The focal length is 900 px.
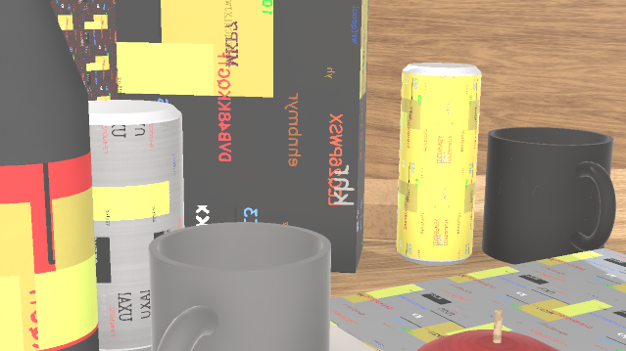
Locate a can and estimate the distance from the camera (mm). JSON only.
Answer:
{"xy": [438, 162], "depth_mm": 589}

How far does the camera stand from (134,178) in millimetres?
432

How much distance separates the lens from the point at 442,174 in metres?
0.590

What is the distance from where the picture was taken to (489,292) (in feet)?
1.557

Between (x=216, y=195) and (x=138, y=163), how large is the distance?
16.1cm

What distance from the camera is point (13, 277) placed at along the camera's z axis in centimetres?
34.1

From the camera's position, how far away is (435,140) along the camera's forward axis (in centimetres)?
58.6

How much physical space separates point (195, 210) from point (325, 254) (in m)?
0.294

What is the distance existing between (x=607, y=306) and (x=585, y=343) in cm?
5.8

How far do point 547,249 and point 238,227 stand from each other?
1.024 feet

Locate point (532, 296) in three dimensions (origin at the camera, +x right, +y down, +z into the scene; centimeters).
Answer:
(11.6, 6.4, 46.9)

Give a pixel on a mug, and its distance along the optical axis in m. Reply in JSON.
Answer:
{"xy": [547, 193], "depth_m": 0.592}

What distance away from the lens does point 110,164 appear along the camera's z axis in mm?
427

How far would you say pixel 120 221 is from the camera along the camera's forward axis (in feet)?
1.422

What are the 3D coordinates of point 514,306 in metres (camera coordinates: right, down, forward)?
(0.103, 0.067, 0.453)

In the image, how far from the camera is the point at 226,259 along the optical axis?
13.89 inches
